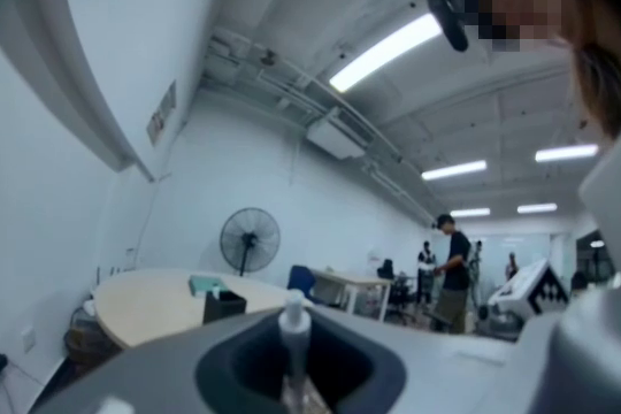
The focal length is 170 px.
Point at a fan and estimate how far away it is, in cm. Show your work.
Position in the image: (250, 236)
Edge pixels: (222, 253), (278, 225)
Apparent span = sqrt((278 - 222)**2 + (253 - 225)**2) = 63 px
Physical span ~ 77.2 cm
Distance from the camera = focal length * physical span / apparent span = 170 * 77.2 / 63 = 208.3 cm
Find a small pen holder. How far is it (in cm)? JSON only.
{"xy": [229, 305], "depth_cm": 40.8}
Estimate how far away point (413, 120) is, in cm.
252.5
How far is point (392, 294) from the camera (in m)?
2.82
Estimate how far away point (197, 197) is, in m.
1.95
